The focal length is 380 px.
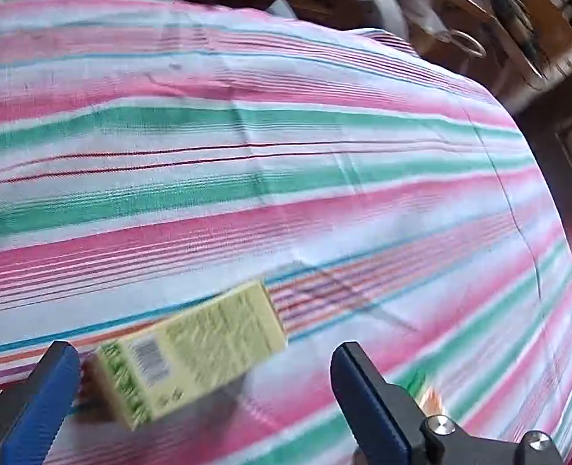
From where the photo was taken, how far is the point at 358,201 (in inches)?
9.57

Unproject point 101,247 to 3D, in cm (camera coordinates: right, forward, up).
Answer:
(-7.7, 14.8, -0.6)

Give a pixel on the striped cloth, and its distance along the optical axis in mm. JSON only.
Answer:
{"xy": [113, 153], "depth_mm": 166}

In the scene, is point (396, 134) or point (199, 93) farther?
point (396, 134)

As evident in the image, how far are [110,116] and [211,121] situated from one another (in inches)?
2.23

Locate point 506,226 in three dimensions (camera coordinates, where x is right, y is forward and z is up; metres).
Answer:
(0.238, 0.362, 0.007)

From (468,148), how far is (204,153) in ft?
1.001

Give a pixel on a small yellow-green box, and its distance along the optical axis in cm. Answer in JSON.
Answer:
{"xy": [190, 352], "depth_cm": 12.5}

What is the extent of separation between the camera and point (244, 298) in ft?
0.470

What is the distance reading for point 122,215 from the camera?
0.520ft

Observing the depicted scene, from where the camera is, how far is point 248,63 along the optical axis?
0.238 meters

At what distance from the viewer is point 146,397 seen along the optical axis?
11.2 cm

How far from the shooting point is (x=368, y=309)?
21.4 centimetres

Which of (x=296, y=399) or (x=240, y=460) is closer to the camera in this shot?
(x=240, y=460)

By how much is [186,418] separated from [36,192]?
0.116m

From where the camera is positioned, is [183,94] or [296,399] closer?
[296,399]

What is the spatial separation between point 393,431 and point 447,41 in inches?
43.03

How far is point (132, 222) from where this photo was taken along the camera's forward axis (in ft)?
0.525

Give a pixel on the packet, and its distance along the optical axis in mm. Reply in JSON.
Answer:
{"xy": [428, 393], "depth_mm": 208}

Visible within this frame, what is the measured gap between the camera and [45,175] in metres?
0.144
